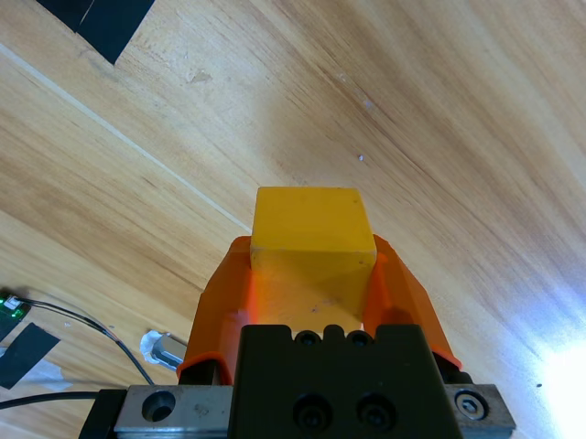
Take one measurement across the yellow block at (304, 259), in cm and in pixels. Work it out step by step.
Real size ≈ 4.2 cm
Endpoints: (251, 259), (374, 259)
Apparent size = 374 − 251 = 123 px
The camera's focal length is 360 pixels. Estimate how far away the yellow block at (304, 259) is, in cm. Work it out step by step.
Depth = focal length × real size / apparent size = 360 × 4.2 / 123 = 12.3 cm
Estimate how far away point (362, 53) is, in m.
0.173
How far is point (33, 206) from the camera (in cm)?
21.3
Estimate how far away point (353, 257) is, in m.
0.120
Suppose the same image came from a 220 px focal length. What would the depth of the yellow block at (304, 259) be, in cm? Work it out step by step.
Depth = focal length × real size / apparent size = 220 × 4.2 / 123 = 7.5 cm
